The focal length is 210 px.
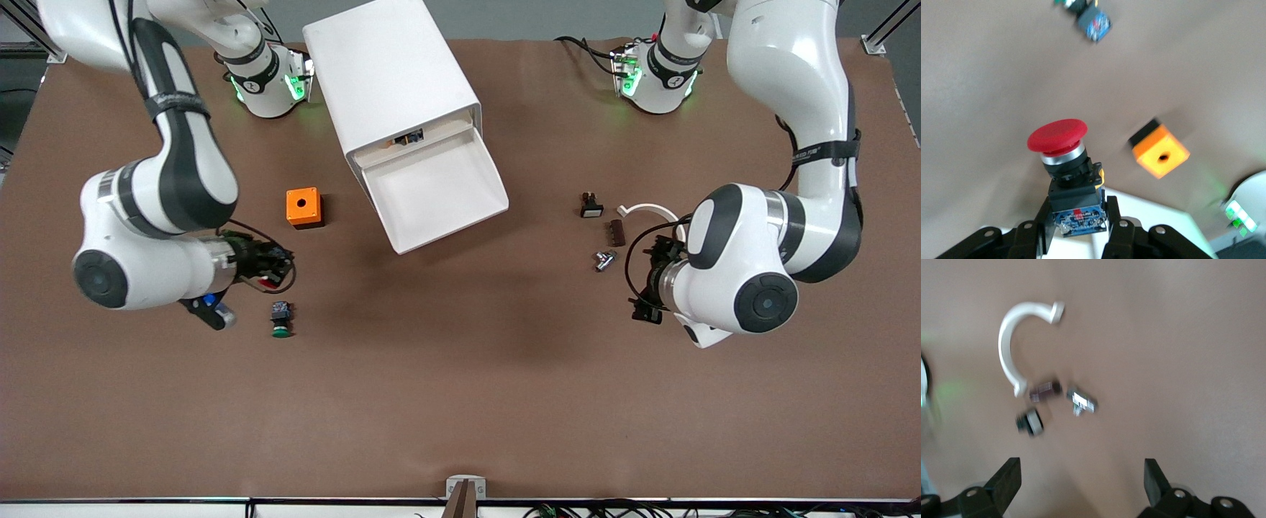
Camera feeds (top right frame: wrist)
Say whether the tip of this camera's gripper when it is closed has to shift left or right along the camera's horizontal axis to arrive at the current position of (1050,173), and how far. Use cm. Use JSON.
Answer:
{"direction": "left", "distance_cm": 1.9}

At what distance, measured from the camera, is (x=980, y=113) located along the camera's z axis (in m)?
0.356

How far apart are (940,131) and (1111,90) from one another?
31.0cm

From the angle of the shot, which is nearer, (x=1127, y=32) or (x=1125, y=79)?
(x=1127, y=32)

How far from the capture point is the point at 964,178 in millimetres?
426

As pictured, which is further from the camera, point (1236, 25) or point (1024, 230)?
point (1236, 25)

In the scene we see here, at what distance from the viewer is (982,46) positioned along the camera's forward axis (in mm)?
301

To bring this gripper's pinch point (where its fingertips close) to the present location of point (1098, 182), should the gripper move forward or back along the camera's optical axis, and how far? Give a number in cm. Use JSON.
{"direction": "back", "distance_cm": 2.4}

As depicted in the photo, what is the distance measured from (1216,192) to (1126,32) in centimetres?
50.9

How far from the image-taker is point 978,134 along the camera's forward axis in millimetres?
377

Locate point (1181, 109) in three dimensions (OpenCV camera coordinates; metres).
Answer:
(0.172, -0.041, 0.413)

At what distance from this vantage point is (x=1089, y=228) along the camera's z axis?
148 mm

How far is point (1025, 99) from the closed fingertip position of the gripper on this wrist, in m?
0.245

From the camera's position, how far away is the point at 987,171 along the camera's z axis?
425mm

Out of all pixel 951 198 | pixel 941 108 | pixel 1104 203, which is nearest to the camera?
pixel 1104 203

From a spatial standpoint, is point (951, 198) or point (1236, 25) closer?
point (1236, 25)

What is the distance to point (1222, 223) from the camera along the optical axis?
0.682 m

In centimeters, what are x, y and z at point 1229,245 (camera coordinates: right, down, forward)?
(51.0, 43.6, 78.1)

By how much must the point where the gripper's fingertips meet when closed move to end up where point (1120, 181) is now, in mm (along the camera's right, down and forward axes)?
(72, 63, 336)

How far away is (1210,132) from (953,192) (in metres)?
0.573

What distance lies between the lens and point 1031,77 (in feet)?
1.101

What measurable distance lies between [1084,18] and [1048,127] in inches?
7.59

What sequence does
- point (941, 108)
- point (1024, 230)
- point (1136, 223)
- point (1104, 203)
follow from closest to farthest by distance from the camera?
point (1024, 230)
point (1104, 203)
point (1136, 223)
point (941, 108)

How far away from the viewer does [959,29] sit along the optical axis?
0.285 metres

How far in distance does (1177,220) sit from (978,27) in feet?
2.000

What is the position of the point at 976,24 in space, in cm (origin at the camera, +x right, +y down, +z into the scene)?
(-16.3, -14.6, 28.5)

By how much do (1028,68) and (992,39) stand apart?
2.44 inches
